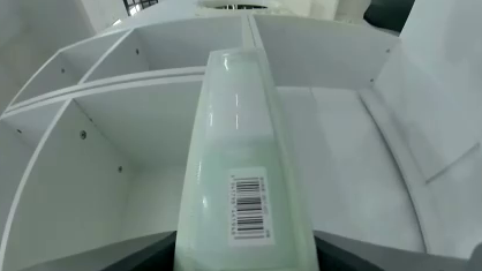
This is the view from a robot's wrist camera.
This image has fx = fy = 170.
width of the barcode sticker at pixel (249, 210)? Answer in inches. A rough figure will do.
About 1 inch

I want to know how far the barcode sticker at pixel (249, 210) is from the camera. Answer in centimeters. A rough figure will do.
About 9 centimeters

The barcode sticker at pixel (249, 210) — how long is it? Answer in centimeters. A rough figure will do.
About 4 centimeters

